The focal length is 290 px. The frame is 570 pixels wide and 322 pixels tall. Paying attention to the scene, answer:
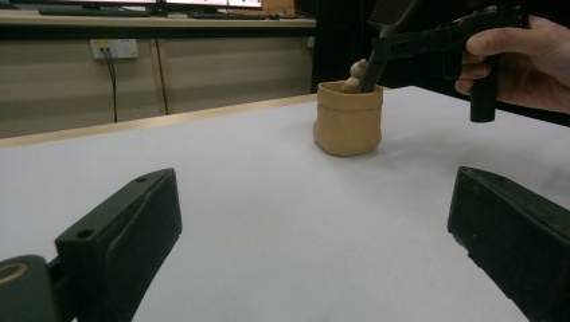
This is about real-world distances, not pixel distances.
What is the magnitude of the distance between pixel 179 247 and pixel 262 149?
0.565ft

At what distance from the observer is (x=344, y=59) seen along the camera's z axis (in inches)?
54.87

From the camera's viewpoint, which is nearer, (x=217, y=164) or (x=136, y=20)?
(x=217, y=164)

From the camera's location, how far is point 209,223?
23.8 cm

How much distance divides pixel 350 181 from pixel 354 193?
2.2 centimetres

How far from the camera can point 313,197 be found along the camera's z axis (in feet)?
0.904

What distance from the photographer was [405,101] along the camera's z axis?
0.570m

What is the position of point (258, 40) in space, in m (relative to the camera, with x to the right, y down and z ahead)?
(-0.141, -0.639, 1.538)

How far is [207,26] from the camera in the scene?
4.406 ft

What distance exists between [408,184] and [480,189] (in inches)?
9.40

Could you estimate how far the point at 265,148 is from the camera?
1.185ft

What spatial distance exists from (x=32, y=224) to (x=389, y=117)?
1.534 feet

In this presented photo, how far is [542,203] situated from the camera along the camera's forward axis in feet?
0.224

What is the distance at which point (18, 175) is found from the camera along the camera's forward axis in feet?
0.937

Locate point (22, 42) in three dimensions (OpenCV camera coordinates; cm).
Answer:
(-96.7, -43.9, 106.6)

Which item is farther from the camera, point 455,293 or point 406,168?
point 406,168

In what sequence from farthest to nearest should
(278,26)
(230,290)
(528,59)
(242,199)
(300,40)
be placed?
(300,40)
(278,26)
(528,59)
(242,199)
(230,290)

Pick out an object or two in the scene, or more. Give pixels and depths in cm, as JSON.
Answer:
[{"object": "pot", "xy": [347, 120], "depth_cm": 32.7}]
